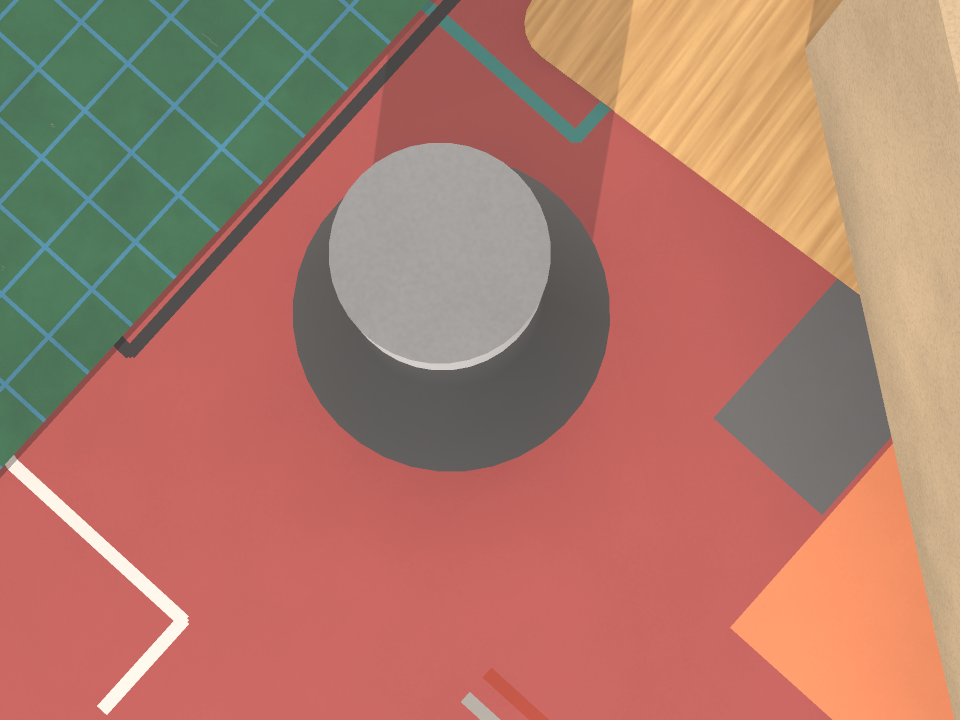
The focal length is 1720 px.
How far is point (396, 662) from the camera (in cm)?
45.8
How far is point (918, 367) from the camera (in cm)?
41.9
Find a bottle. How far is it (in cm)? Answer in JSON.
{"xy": [447, 305], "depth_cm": 23.1}
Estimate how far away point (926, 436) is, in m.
0.424
